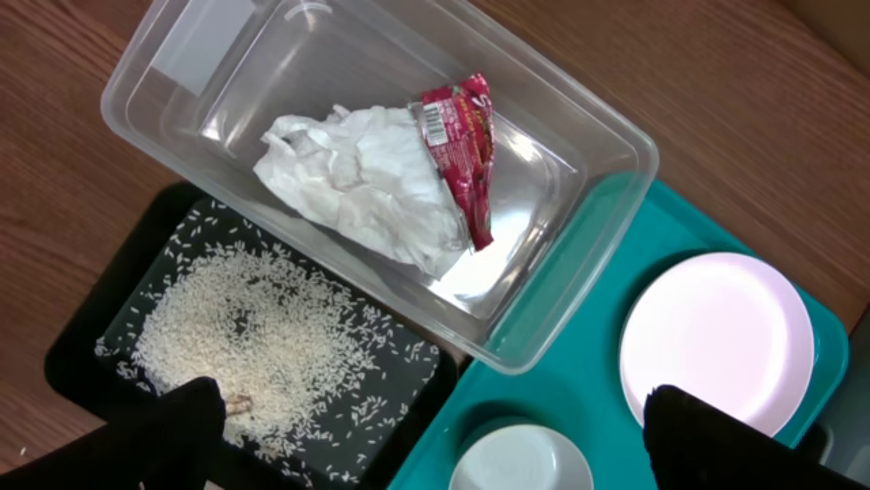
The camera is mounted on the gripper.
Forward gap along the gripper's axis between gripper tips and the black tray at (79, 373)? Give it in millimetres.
Roughly 202 millimetres ahead of the tips.
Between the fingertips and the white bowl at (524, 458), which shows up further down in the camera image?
The white bowl at (524, 458) is further down in the camera image.
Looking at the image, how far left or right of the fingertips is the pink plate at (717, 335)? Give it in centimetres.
Approximately 26 centimetres to the right.
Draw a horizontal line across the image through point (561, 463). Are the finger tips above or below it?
In the image, the finger tips are above point (561, 463).
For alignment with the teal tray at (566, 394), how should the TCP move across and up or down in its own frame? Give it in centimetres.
Move 12 centimetres to the right and 22 centimetres down.
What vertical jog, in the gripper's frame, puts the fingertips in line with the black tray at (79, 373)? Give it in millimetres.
Shift 176 millimetres down.
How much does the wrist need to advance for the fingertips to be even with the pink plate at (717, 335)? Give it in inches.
10 inches more.
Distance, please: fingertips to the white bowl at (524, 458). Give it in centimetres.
Close to 35 centimetres.
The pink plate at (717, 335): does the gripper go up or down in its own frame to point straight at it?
Go down.
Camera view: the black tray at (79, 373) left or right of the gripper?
It's left for the black tray at (79, 373).
